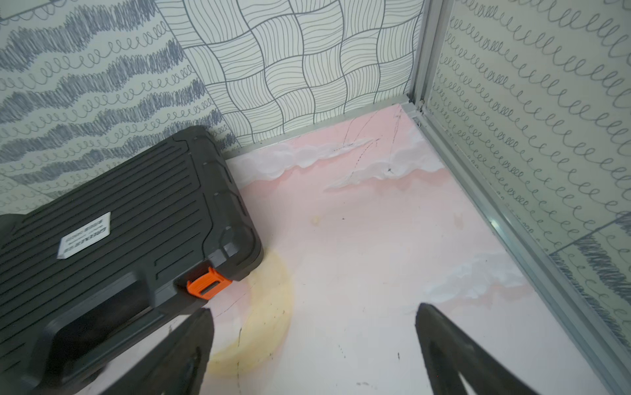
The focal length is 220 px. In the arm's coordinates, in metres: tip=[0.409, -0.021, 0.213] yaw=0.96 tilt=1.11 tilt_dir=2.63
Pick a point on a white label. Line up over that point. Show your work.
White label: pixel (95, 231)
Going straight down, the gripper lands at: (345, 349)
Gap right in the image ≈ -0.332 m
Gap up in the image ≈ 0.124 m
Image right, in the arm's axes = (cos(yaw), sin(yaw)) = (cos(0.96), sin(0.96)) = (0.574, 0.819)
Image up, in the arm's axes = (-sin(yaw), cos(yaw)) = (-0.819, 0.574)
Move = gap right × image right + gap up × image up = -0.332 × (0.574, 0.819) + 0.124 × (-0.819, 0.574) = (-0.292, -0.201) m
Target = tip + move = (0.409, -0.021) + (-0.292, -0.201) = (0.117, -0.222) m
Length of the move = √((-0.292)² + (-0.201)²) = 0.354 m
Lined up before moving (within 0.02 m)? 0.354 ≥ 0.02, so no
